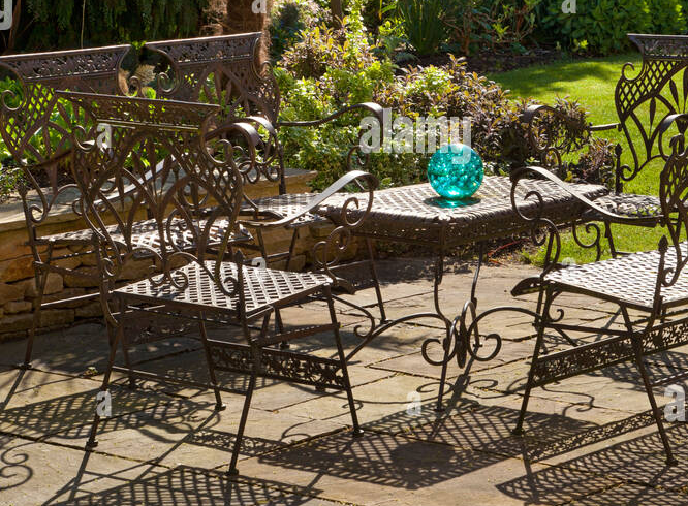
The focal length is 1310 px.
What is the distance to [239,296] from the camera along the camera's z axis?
3.99 meters

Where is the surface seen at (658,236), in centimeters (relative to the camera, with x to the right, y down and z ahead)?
(174, -9, 716)

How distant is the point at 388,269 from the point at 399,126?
33.9 inches

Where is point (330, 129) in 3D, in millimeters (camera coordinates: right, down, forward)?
(-75, -668, 7083)

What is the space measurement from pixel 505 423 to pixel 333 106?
3.17m

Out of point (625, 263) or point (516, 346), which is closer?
point (625, 263)

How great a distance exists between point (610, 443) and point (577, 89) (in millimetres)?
6541

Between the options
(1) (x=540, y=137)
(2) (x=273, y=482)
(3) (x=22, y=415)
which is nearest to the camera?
(2) (x=273, y=482)

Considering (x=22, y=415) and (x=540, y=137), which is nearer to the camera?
(x=22, y=415)

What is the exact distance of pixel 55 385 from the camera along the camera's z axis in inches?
196

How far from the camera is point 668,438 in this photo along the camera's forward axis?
4.24 m

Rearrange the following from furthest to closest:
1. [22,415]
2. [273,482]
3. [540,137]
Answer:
[540,137], [22,415], [273,482]

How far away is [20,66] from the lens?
5.34 m

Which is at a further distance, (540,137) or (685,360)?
(540,137)

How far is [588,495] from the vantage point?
3.79m

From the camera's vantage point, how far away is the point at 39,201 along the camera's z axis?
230 inches

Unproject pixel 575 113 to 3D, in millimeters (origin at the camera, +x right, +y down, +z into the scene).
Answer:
(1288, -777, 7203)

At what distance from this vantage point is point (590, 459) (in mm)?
4097

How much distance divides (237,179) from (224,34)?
350 cm

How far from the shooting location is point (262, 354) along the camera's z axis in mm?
4226

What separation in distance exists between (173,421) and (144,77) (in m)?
3.29

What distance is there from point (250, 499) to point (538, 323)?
1.15 meters

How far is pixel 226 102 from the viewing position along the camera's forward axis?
20.2 ft
